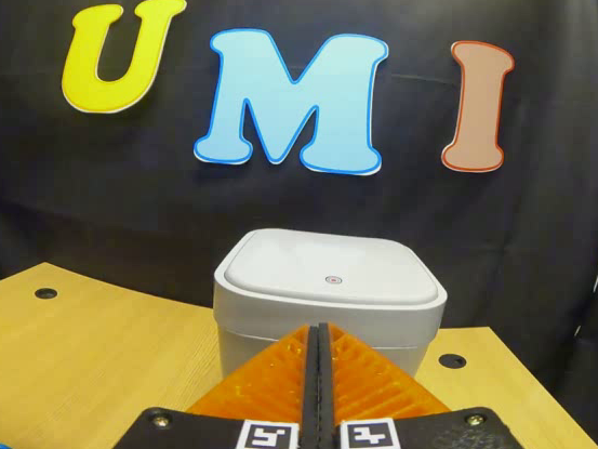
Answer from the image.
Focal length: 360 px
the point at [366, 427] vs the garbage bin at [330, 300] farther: the garbage bin at [330, 300]
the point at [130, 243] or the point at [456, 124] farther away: the point at [130, 243]
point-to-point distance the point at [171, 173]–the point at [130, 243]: 0.205 m
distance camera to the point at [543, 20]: 0.498 m
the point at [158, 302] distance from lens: 0.701 m
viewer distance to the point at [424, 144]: 0.602 m
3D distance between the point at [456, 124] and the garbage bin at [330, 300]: 0.515 m
